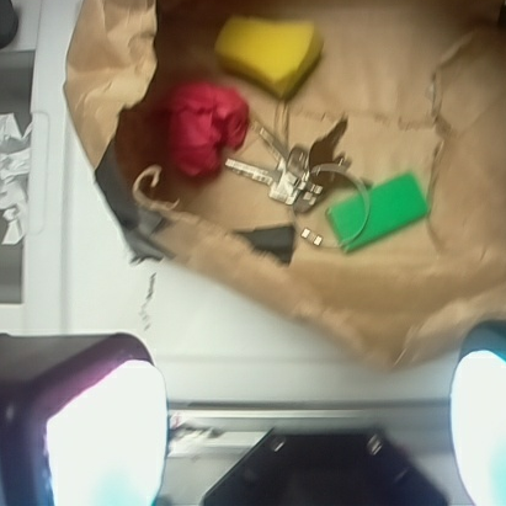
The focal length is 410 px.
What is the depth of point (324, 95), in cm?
27.5
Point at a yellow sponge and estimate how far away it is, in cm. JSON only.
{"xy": [273, 53], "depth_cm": 24.1}
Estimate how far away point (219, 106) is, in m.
0.238
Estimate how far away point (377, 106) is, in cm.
27.5
